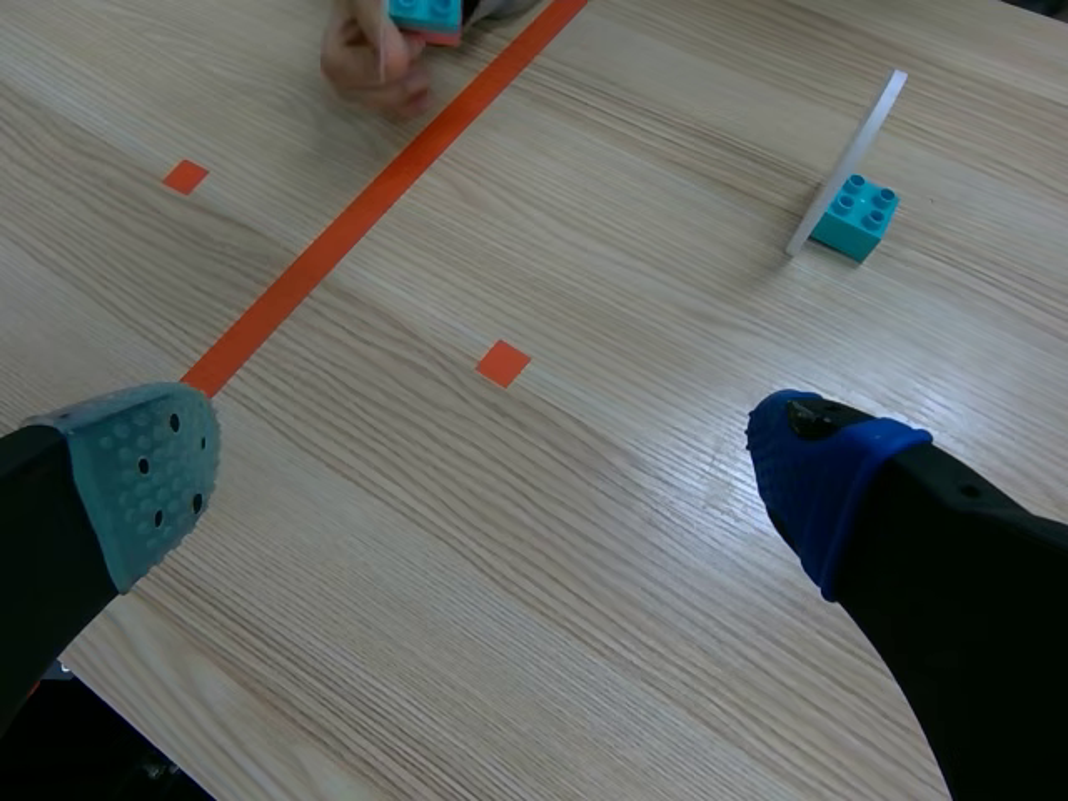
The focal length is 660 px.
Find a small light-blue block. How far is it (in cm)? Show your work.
Location: (855, 224)
Opposite edges: (839, 250), (874, 183)
Size in pixels = √((874 - 839)² + (250 - 183)²) = 76 px
Physical size ≈ 3.7 cm
Distance from the camera = focal length × physical size / size in pixels = 660 × 3.7 / 76 = 32.1 cm
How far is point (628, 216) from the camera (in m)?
0.358
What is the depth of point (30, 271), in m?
0.342
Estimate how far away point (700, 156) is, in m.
0.377
